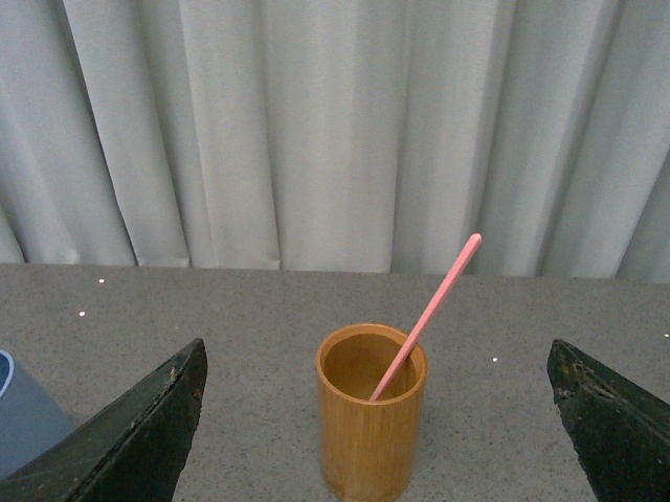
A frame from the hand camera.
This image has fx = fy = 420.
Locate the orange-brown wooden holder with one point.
column 370, row 425

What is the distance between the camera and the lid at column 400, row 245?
I can't spot any lid.

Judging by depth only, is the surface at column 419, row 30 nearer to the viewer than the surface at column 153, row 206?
yes

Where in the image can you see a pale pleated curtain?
column 315, row 124

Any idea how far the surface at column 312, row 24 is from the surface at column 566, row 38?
about 30.3 cm

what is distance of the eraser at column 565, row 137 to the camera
I can't find the eraser in this picture.

